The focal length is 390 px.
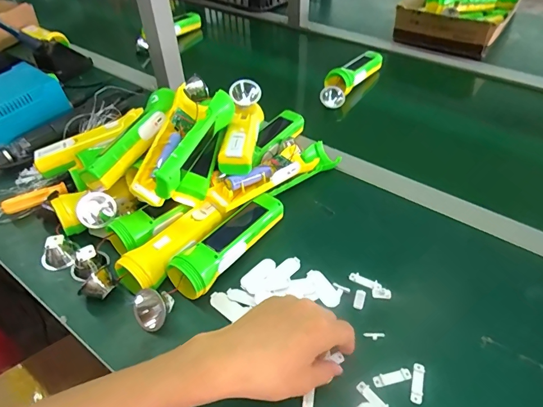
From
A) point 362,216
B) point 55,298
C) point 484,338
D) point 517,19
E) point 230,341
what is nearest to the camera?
point 230,341

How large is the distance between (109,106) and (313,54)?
0.630 m

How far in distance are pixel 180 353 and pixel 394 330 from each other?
223 mm

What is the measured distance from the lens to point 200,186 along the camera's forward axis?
483 mm

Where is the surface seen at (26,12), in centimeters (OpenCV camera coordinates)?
(-66.1, -51.5, 106.0)

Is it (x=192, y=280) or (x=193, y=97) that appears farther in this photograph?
(x=193, y=97)

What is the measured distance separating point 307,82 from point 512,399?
0.937 m

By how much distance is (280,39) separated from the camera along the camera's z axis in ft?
3.794

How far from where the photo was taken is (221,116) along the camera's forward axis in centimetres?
51.0

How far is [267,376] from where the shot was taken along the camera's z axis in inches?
11.91

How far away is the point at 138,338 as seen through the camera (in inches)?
16.72

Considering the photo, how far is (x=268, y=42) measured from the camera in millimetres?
1180

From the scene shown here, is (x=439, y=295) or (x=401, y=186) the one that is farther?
(x=401, y=186)

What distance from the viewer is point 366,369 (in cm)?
38.1

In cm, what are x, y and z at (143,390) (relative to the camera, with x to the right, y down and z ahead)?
(-9.8, 14.3, 30.0)

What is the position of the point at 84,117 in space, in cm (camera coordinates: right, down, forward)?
(-31.8, -14.6, 66.7)

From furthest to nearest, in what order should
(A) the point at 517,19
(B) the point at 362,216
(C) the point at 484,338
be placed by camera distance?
(A) the point at 517,19 → (B) the point at 362,216 → (C) the point at 484,338

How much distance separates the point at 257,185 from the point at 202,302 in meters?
0.163

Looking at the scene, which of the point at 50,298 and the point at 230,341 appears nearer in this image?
the point at 230,341

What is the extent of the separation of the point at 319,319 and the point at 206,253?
17.1 centimetres

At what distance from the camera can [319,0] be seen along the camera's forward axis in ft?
4.510

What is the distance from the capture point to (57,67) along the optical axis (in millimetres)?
840

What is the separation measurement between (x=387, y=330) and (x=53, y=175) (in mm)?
495
